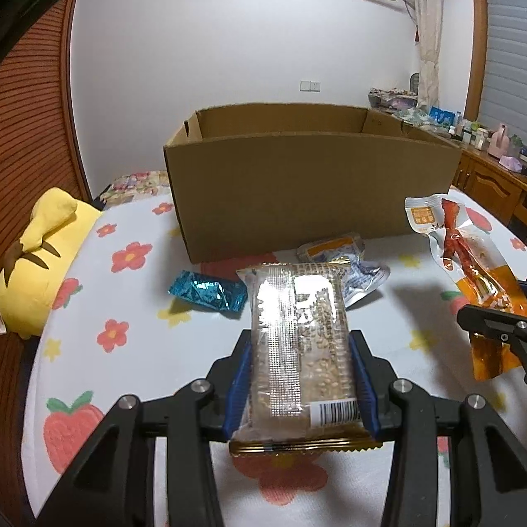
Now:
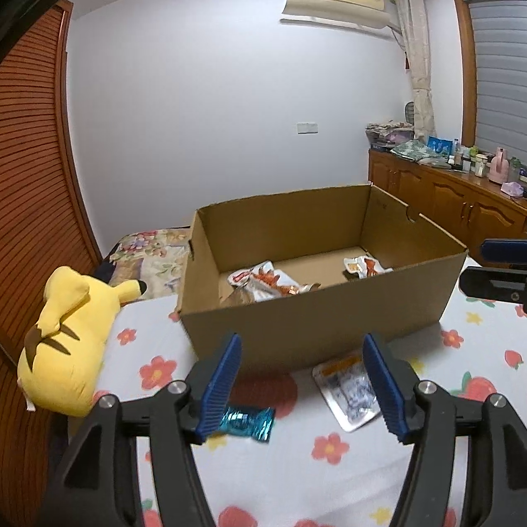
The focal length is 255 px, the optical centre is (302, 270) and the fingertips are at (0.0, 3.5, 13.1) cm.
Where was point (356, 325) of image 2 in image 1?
[348, 204]
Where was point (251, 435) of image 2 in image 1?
[220, 310]
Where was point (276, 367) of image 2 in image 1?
[259, 242]
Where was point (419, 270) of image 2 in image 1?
[414, 145]
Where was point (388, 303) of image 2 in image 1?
[381, 177]
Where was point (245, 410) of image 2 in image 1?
[217, 280]
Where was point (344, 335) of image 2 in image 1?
[335, 216]
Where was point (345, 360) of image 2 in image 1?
[335, 241]
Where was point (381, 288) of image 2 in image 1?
[374, 153]
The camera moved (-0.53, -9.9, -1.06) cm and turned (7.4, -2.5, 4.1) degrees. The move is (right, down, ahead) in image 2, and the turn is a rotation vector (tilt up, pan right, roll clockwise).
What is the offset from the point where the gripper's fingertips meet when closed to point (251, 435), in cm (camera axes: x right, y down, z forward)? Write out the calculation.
Match in image 1: (220, 310)
Lens distortion: too large to triangulate
Depth by eye ≈ 20.6 cm
Right of the camera ≈ -5.0 cm
Down from the camera ≈ 16.0 cm
From the fingertips = (right, down, depth) − fingertips = (-5.0, 16.0, 20.6) − (0.0, 3.5, 13.1) = (-5.0, 12.5, 7.5) cm
If I closed now, would that point be between the fingertips? no
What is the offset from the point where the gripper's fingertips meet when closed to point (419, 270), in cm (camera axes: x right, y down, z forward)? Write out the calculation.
Match in image 1: (414, 145)
Lens distortion: too large to triangulate
Depth by eye ≈ 23.0 cm
Right of the camera ≈ 11.4 cm
Down from the camera ≈ 0.0 cm
From the fingertips = (right, down, depth) − fingertips = (11.4, 0.0, 23.0) − (0.0, 3.5, 13.1) = (11.4, -3.5, 9.9) cm
If I closed now, would that point be between the fingertips? no
